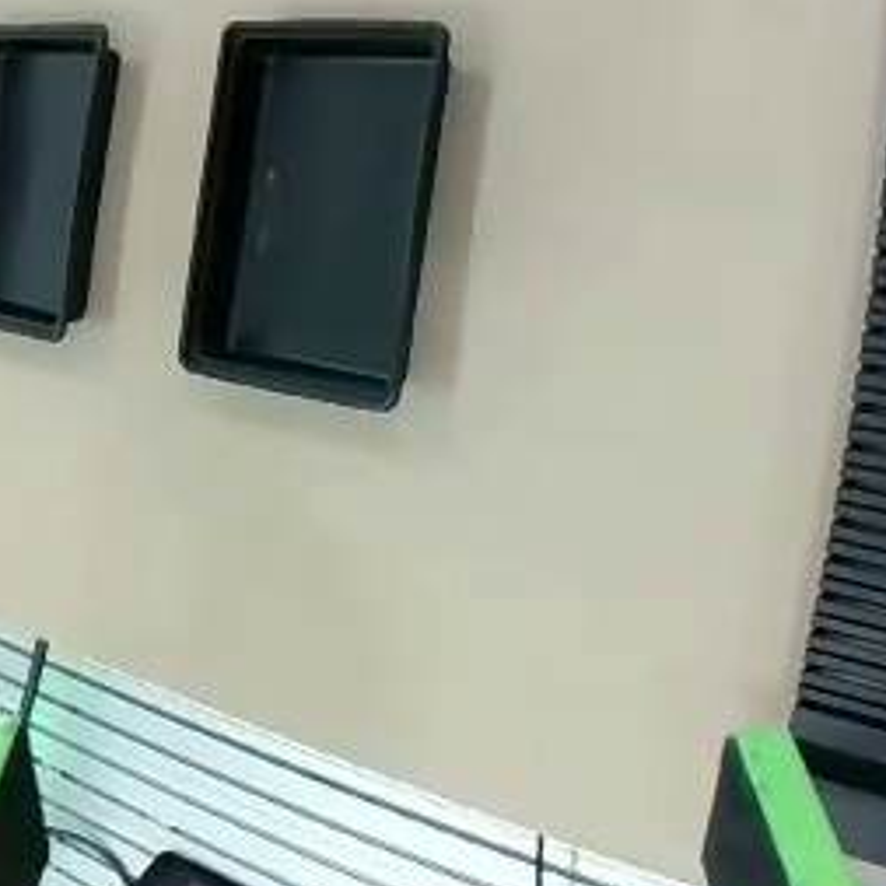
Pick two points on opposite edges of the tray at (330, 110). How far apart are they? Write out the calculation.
Actual size ≈ 19.0 cm
Edge pixels: (288, 394), (340, 26)
Size in the image = sqrt((340 - 288)^2 + (394 - 26)^2) = 372 px
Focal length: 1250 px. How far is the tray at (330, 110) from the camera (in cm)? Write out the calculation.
Depth = focal length * actual size / size in the image = 1250 * 19.0 / 372 = 63.8 cm
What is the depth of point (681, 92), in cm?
54.2
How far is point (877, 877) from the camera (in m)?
0.488
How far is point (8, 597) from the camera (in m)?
0.806
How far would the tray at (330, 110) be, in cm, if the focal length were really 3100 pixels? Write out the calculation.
Depth = focal length * actual size / size in the image = 3100 * 19.0 / 372 = 158.3 cm
